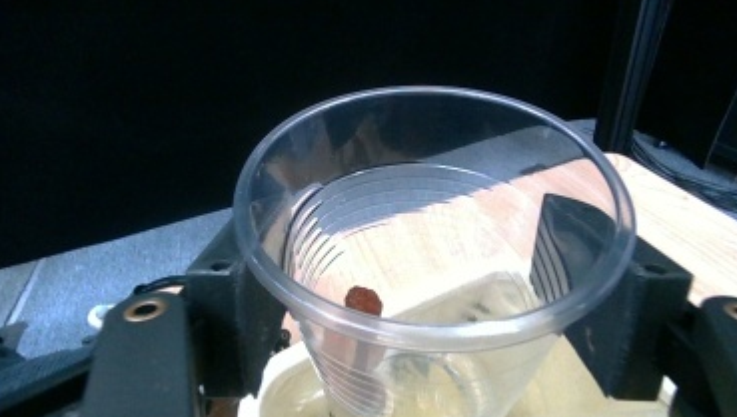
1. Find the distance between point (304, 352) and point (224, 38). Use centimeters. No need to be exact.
Approx. 106 cm.
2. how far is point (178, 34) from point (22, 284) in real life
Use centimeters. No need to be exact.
Approx. 103 cm.
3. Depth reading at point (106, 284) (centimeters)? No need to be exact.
Approx. 140 cm.
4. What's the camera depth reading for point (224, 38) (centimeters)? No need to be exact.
Approx. 108 cm.
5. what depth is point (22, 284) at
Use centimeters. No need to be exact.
Approx. 142 cm.
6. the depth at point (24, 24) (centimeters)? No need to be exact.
Approx. 96 cm.
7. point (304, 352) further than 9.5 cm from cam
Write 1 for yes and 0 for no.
1
